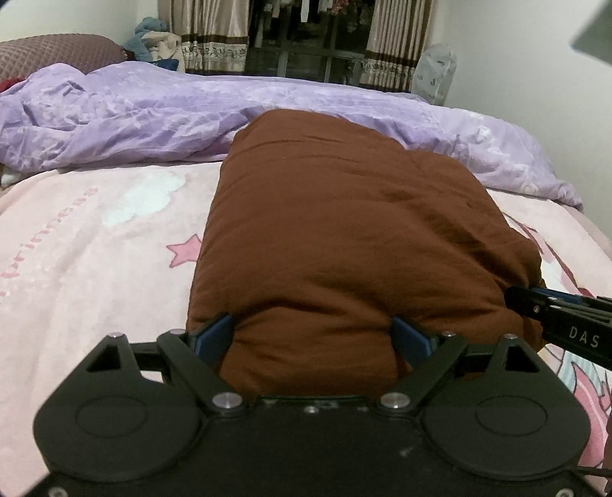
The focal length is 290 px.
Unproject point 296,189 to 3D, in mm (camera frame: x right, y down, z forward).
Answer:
(-11, -38, 180)

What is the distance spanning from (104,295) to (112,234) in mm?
95

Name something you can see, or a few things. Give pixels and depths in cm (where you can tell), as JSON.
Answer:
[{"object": "crumpled purple duvet", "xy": [153, 115], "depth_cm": 46.0}, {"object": "mauve pillow", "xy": [54, 50]}, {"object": "pink blanket", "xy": [96, 268], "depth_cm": 22.0}, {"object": "thick brown padded garment", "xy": [344, 237], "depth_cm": 15.2}]

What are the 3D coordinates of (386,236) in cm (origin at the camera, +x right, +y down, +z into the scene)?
(4.0, -0.6, 15.4)

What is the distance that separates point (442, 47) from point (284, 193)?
8.903ft

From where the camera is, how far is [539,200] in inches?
21.53

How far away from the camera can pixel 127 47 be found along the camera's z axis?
1.49 metres

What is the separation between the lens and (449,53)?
1.83 meters

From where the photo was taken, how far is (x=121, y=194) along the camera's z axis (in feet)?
1.09

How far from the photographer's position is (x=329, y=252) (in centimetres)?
14.5

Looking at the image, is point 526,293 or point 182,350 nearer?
point 182,350

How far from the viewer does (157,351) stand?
81mm

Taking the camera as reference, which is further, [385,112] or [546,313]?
[385,112]

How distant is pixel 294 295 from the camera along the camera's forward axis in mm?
131

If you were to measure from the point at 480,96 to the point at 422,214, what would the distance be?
2204 mm

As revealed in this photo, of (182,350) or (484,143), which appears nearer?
(182,350)

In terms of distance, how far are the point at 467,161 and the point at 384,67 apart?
2112 millimetres

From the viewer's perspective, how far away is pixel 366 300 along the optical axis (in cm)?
13.4
